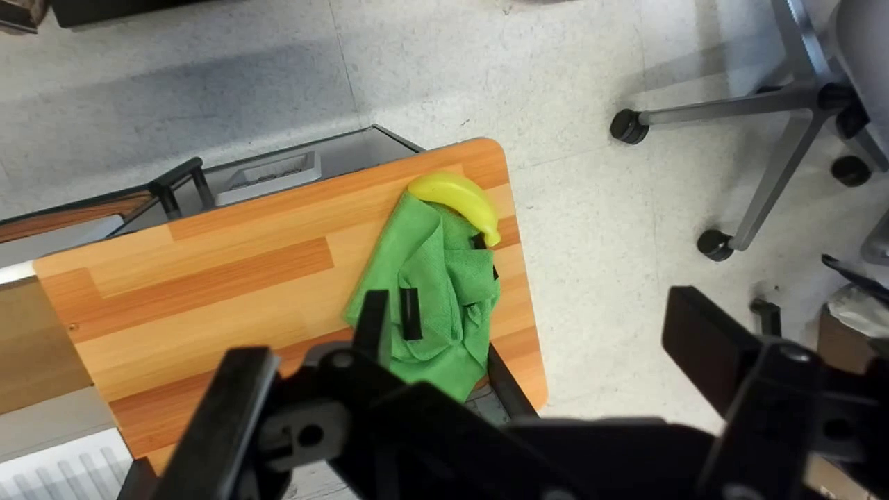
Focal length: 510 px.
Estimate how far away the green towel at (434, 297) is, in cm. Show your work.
Real size ~ 12.8 cm
Edge pixels: (367, 266), (489, 324)
Size in the image = sqrt((489 - 367)**2 + (324 - 266)**2) = 135 px
Distance from the camera = focal length * real size / size in the image = 510 * 12.8 / 135 = 48.4 cm
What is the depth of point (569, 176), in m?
1.109
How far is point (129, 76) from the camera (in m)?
0.878
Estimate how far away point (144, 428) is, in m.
0.471
